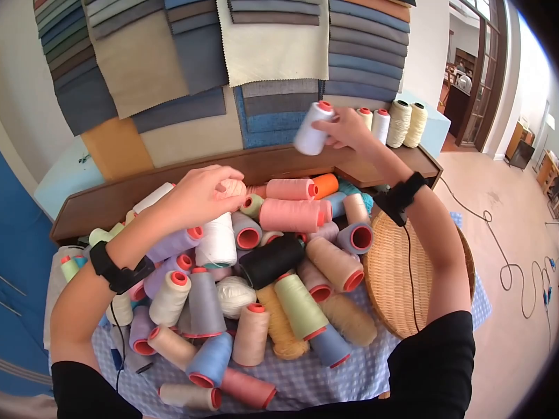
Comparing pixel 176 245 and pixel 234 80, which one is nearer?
pixel 176 245

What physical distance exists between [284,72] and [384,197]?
311 mm

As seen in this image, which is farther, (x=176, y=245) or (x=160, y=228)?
(x=176, y=245)

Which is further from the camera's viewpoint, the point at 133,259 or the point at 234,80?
the point at 234,80

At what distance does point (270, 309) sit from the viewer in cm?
32.1

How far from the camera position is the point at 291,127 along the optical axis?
517mm

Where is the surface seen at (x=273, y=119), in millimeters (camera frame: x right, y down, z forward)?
(-11, -220, 496)

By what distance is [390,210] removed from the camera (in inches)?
12.45

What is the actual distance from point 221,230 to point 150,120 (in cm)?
34.5

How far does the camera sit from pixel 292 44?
0.334 metres

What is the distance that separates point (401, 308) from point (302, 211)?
0.291m

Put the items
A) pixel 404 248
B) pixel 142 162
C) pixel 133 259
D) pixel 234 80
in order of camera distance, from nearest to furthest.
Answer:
pixel 133 259
pixel 234 80
pixel 404 248
pixel 142 162

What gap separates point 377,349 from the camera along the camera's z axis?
0.302 meters

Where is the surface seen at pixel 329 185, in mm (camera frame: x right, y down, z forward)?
(115, -55, 486)

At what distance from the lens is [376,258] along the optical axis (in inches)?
16.43

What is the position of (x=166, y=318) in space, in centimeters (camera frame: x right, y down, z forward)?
(-17.6, 17.7, 27.7)

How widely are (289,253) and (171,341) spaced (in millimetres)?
237

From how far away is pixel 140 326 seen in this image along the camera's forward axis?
0.277 metres

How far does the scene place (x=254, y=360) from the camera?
0.937 feet

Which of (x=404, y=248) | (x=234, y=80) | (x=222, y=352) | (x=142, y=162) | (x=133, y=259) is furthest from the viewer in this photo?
(x=142, y=162)

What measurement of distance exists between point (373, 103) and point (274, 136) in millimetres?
290

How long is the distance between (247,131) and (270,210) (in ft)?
0.827

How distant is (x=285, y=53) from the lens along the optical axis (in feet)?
1.140
